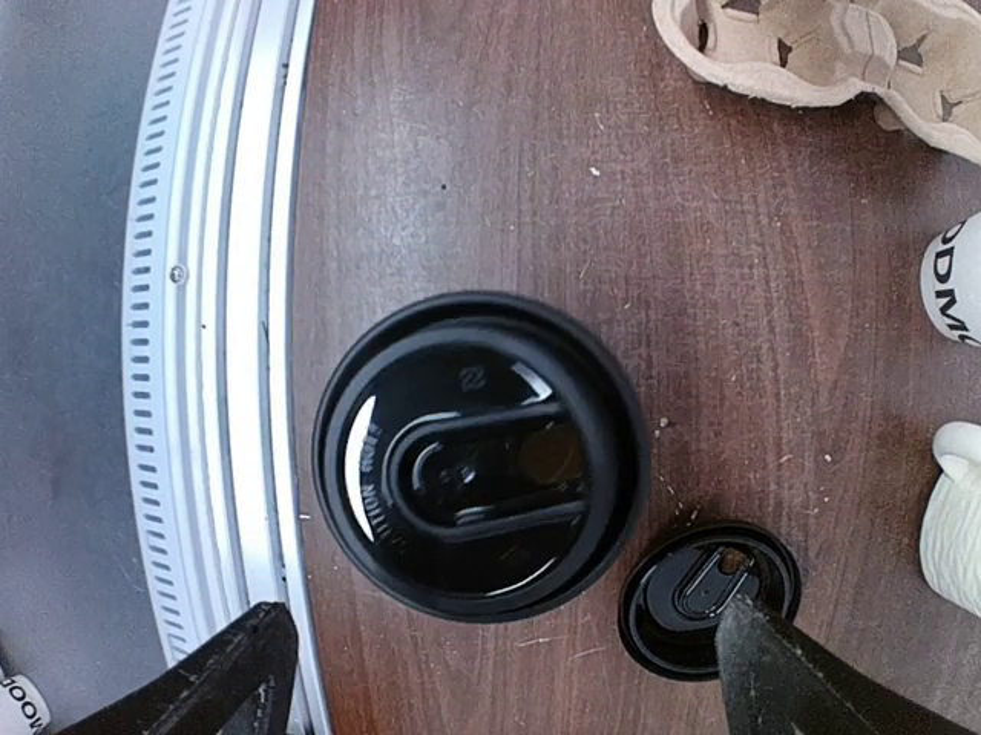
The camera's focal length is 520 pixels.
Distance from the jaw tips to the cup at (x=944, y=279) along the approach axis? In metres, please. 0.124 metres
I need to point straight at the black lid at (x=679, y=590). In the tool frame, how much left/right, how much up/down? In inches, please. 3.4 inches to the right, then 4.1 inches down
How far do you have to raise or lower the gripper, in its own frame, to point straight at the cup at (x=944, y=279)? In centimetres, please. 5.0 centimetres up
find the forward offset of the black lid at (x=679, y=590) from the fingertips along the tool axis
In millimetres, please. 101 millimetres
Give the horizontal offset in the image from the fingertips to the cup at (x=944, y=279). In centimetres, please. 21.4 centimetres to the right
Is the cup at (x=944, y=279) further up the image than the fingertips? yes
